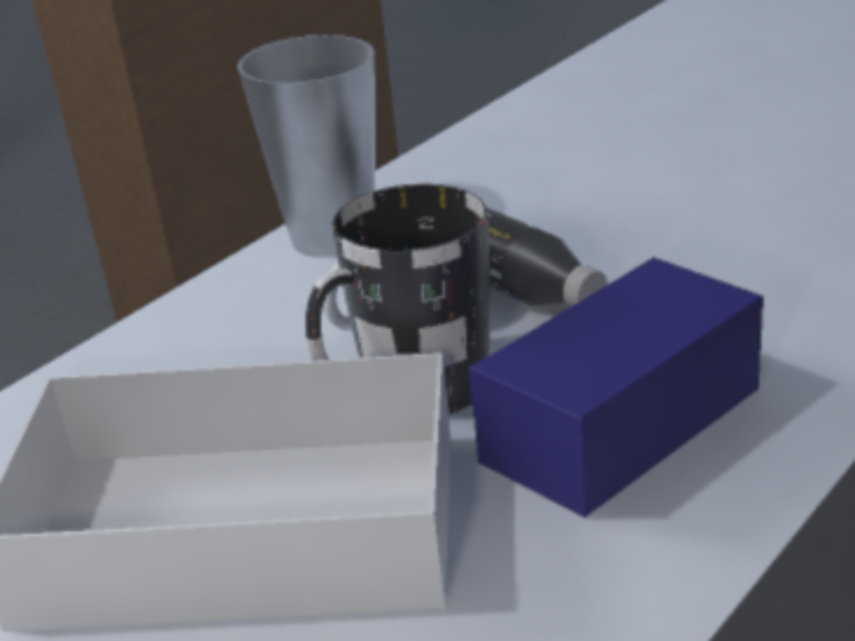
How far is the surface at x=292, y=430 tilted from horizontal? 90°
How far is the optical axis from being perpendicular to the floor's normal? 30°
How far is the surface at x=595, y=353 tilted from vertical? 90°
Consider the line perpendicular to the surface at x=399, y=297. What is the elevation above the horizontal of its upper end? 2°
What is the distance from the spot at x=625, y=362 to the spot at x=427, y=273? 12.7 cm
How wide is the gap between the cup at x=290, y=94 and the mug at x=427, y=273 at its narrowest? 14.3 cm
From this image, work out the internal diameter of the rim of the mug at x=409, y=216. 9.0 cm
